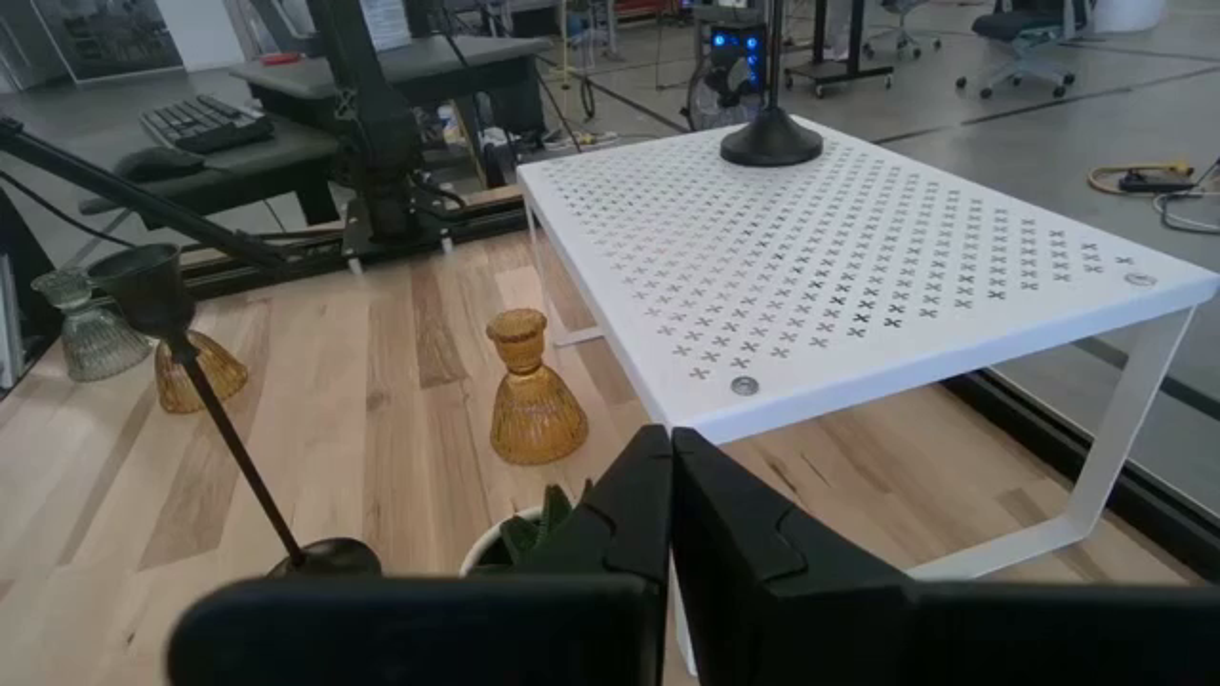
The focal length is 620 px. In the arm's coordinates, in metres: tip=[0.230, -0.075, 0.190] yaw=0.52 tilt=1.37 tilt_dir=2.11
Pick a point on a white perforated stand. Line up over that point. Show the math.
White perforated stand: at (807, 286)
Where the gripper would land: below the image
Offset right in the image ≈ 0.067 m
Offset up in the image ≈ 0.152 m
Image right, in the arm's axes = (cos(yaw), sin(yaw)) = (cos(0.52), sin(0.52)) = (0.868, 0.497)
Image up, in the arm's axes = (-sin(yaw), cos(yaw)) = (-0.497, 0.868)
Move = offset right × image right + offset up × image up = 0.067 × (0.868, 0.497) + 0.152 × (-0.497, 0.868) = (-0.017, 0.165) m
Target = tip + move = (0.230, -0.075) + (-0.017, 0.165) = (0.213, 0.090) m
Distance to move = √((-0.017)² + 0.165²) = 0.166 m
Lined up before moving (within 0.02 m)? 0.166 ≥ 0.02, so no
